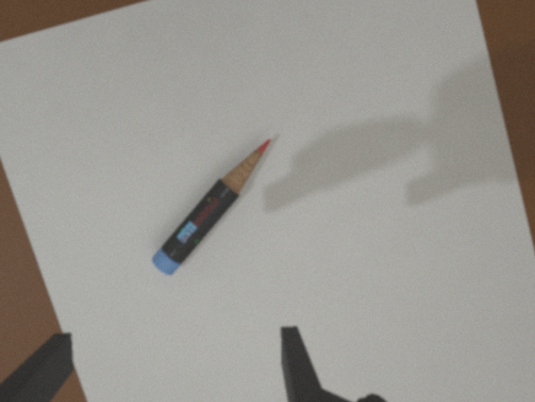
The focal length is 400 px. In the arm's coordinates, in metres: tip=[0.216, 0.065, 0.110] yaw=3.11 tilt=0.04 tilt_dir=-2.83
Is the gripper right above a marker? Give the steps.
Marker: at (205, 214)
Going straight down, the gripper lands at: (200, 260)
Gap right in the image ≈ 0.006 m
Gap up in the image ≈ 0.034 m
Image right, in the arm's axes = (cos(yaw), sin(yaw)) = (cos(3.11), sin(3.11)) = (-1.000, 0.032)
Image up, in the arm's axes = (-sin(yaw), cos(yaw)) = (-0.032, -1.000)
Move = gap right × image right + gap up × image up = 0.006 × (-1.000, 0.032) + 0.034 × (-0.032, -1.000) = (-0.007, -0.034) m
New position = tip + move = (0.216, 0.065) + (-0.007, -0.034) = (0.209, 0.031) m
Length of the move = √((-0.007)² + (-0.034)²) = 0.035 m
Lined up (within 0.02 m)? 0.035 ≥ 0.02, so no
